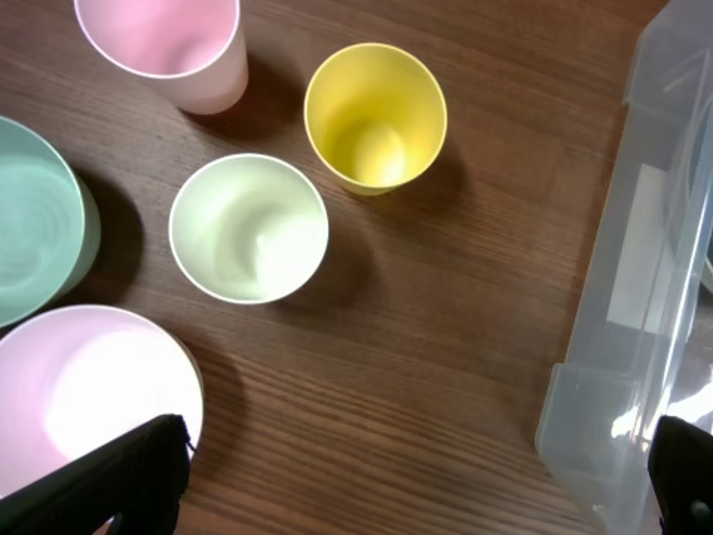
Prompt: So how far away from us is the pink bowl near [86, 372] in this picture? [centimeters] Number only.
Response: 30.3

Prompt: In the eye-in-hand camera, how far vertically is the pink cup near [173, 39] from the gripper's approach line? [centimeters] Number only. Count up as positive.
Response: +6.9

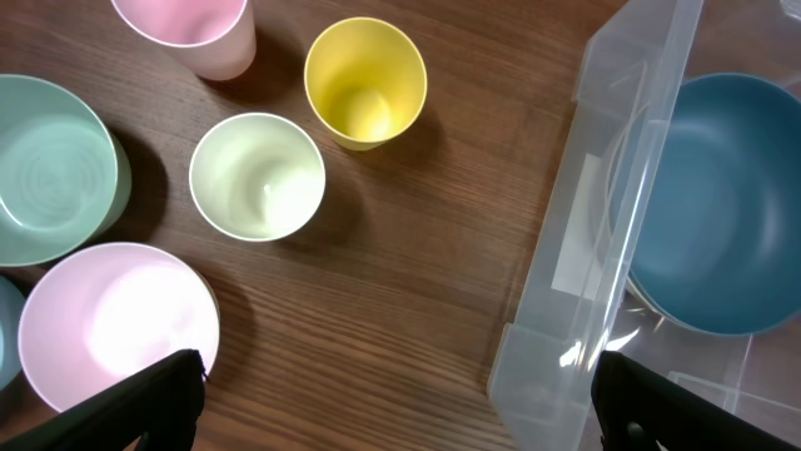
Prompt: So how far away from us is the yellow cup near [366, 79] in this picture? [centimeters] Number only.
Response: 32.1

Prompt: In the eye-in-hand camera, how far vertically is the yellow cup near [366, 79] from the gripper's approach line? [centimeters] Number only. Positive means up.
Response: +3.5

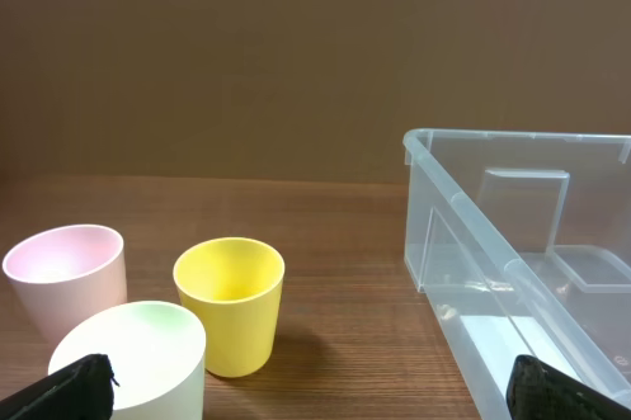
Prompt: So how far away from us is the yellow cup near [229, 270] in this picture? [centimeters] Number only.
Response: 32.8

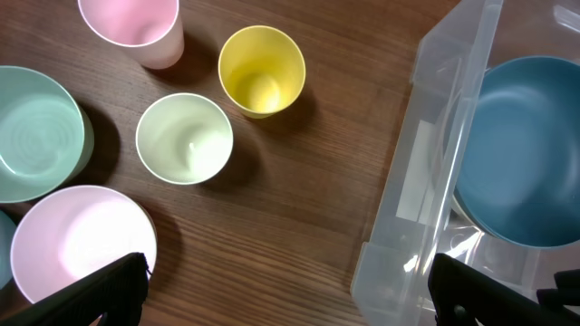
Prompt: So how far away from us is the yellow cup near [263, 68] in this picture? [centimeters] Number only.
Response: 32.7

